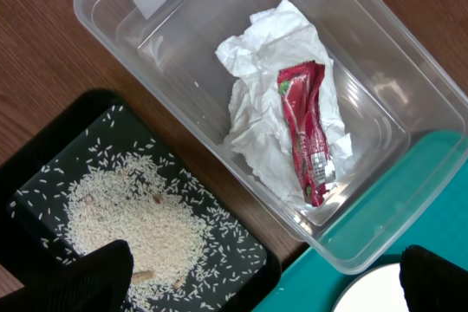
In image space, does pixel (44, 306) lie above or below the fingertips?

Below

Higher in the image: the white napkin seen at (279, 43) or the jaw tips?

The white napkin seen at (279, 43)

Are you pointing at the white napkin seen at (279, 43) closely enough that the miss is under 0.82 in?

No

